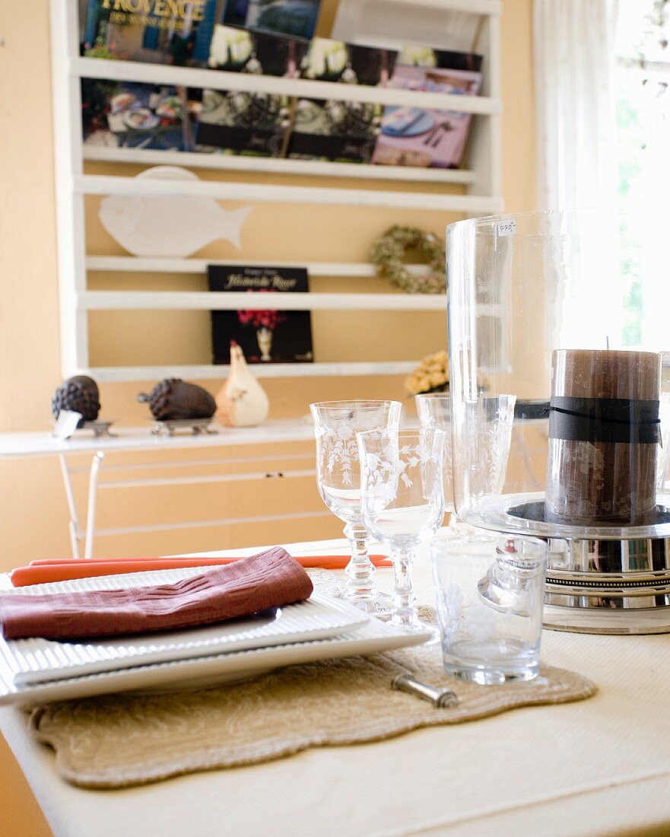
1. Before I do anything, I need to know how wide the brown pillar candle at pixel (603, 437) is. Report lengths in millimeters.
95 millimeters.
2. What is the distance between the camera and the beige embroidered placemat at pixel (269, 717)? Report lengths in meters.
0.976 meters.
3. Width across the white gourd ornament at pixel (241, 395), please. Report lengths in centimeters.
9.5 centimeters.
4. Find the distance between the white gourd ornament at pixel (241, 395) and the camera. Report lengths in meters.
2.636 meters.
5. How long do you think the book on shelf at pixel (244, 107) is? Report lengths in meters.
0.255 meters.
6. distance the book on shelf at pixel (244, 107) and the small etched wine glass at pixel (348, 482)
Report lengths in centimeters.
179.5 centimeters.
